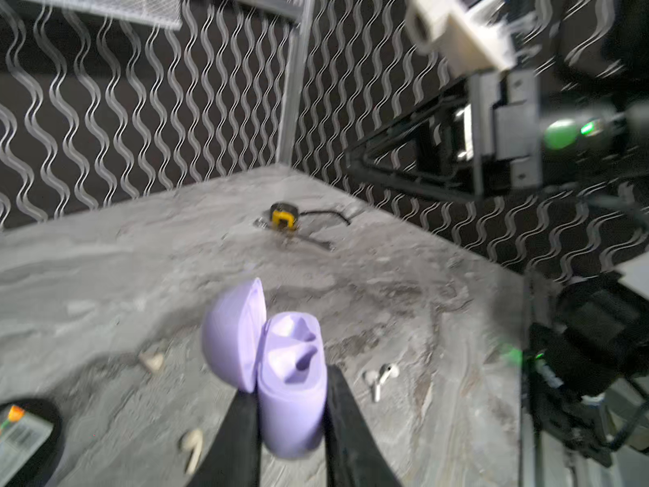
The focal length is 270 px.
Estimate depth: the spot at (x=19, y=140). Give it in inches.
Roughly 15 inches.
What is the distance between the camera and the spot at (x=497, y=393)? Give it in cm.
Looks like 38 centimeters.
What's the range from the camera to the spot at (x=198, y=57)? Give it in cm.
The depth is 58 centimeters.
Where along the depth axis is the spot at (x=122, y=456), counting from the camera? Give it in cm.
Somewhere near 23 centimeters.
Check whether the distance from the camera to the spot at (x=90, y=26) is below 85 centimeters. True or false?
true
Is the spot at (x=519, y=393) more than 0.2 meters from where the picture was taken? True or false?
true
